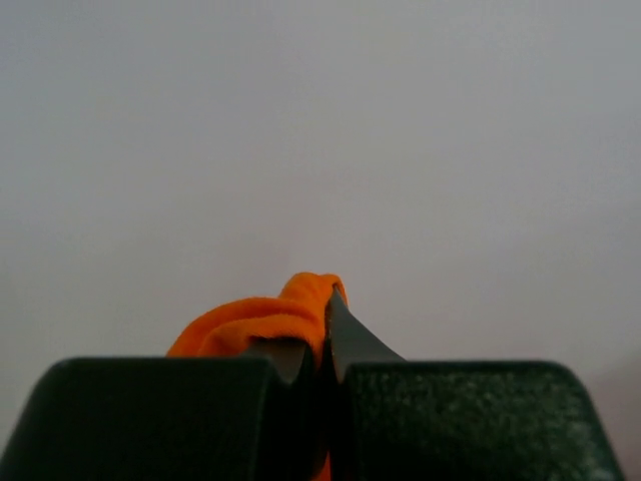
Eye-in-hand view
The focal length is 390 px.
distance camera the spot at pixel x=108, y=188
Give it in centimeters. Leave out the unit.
38
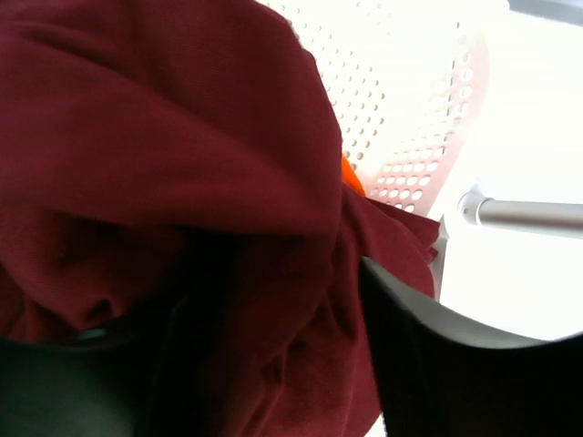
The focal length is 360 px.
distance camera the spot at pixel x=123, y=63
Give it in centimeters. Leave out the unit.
10
